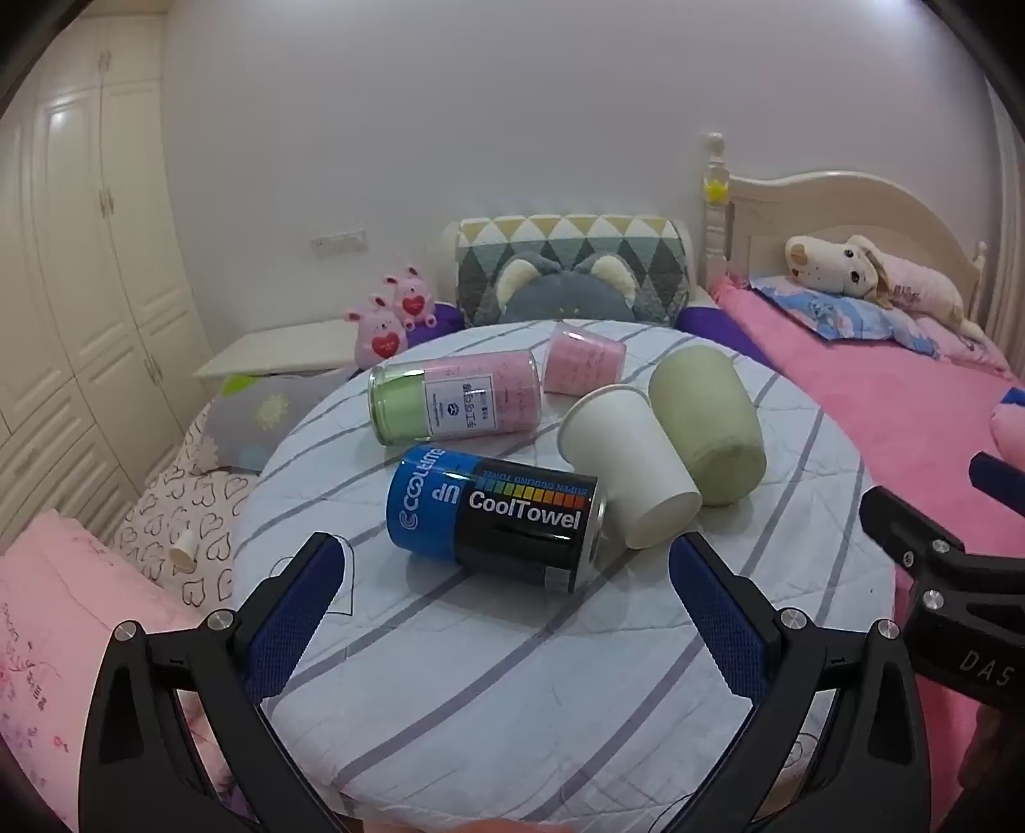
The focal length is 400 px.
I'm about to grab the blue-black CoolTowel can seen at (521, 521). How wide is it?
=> About 60 millimetres.
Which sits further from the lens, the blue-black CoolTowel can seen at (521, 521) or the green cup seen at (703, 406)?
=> The green cup is the more distant one.
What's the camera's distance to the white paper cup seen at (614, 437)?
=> About 229 millimetres from the camera.
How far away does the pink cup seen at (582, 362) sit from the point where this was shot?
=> Its depth is about 338 millimetres.
